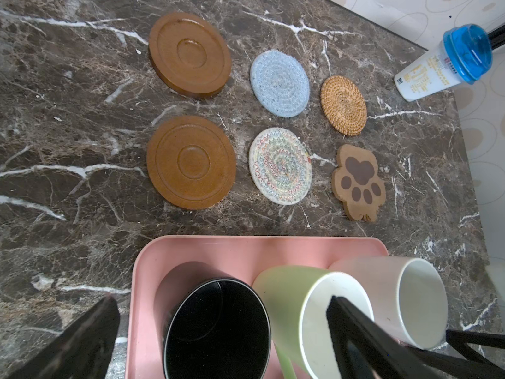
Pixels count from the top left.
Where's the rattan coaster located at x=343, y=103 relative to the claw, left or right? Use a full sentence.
The side of the gripper that the rattan coaster located at x=343, y=103 is on is the right.
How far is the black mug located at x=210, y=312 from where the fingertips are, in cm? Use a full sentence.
The separation between the fingertips and the black mug located at x=210, y=312 measures 16 centimeters.
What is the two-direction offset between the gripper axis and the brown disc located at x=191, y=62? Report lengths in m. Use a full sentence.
To line the gripper up with the brown disc located at x=191, y=62 in its own frame, it should move 0.04 meters left and 0.10 meters up.
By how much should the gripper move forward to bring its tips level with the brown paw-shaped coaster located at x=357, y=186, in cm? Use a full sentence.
To be level with the brown paw-shaped coaster located at x=357, y=186, the gripper must still advance 25 centimeters.
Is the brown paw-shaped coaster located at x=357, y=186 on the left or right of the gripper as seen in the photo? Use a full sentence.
The lateral correction needed for the brown paw-shaped coaster located at x=357, y=186 is to the right.
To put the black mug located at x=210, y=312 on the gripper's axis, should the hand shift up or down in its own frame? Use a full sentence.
For pointing at the black mug located at x=210, y=312, the required vertical shift in the tool frame is down.
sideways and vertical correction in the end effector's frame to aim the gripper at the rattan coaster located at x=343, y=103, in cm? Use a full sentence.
In the gripper's frame, pointing the fingers straight at the rattan coaster located at x=343, y=103 calls for a shift of 21 centimeters right and 5 centimeters up.
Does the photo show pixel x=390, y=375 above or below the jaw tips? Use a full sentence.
Pixel x=390, y=375 appears below the jaw tips in the photo.
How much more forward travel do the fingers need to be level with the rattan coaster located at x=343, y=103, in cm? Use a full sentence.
Along the gripper's pointing direction, the rattan coaster located at x=343, y=103 lies ahead of the fingertips by 34 centimeters.
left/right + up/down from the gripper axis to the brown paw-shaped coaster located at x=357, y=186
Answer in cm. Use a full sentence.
The in-plane displacement from the gripper axis to the brown paw-shaped coaster located at x=357, y=186 amounts to 22 centimeters right and 7 centimeters down.
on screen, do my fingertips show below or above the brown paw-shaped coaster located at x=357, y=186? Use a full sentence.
The fingertips appear below the brown paw-shaped coaster located at x=357, y=186 in the image.
